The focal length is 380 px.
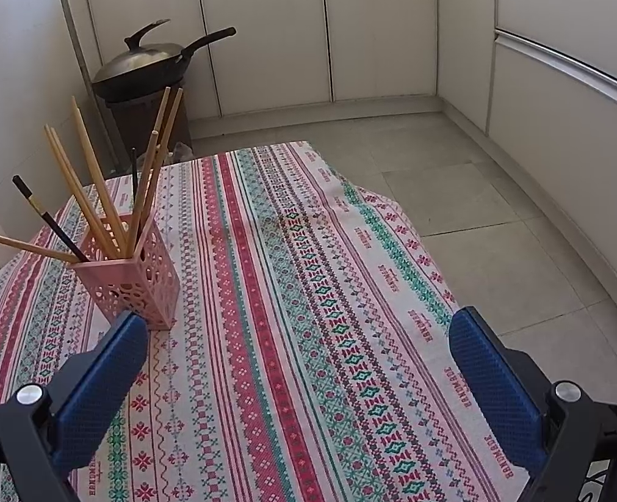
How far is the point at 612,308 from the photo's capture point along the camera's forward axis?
23.03 inches

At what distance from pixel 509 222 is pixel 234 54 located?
988 mm

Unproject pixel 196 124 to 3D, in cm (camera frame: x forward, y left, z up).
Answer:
(126.9, 40.9, 45.2)

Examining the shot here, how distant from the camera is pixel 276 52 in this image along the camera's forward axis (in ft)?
3.70

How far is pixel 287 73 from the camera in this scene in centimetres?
118.1

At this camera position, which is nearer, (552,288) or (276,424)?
(276,424)

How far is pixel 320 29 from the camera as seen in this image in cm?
108.5

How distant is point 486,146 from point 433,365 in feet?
3.21

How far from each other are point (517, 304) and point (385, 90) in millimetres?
925

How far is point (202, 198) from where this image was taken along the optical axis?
0.52 meters

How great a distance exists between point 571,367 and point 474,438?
0.44m

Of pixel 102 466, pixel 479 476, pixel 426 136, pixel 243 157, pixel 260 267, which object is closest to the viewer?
pixel 479 476

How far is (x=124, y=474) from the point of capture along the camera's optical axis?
0.24 meters

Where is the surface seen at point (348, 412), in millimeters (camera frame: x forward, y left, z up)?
(279, -32, -129)

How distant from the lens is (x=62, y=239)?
0.897ft

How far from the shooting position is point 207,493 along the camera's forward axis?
23.2 centimetres

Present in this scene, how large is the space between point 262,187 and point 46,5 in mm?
891

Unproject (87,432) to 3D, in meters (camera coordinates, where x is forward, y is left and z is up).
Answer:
(0.068, 0.050, -0.043)

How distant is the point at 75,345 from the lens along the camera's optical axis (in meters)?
0.34

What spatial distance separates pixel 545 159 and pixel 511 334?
0.43m

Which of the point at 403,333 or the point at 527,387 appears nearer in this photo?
the point at 527,387

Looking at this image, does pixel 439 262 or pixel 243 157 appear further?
pixel 439 262

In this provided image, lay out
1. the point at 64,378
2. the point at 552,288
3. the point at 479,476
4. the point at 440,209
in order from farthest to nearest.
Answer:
the point at 440,209 → the point at 552,288 → the point at 479,476 → the point at 64,378
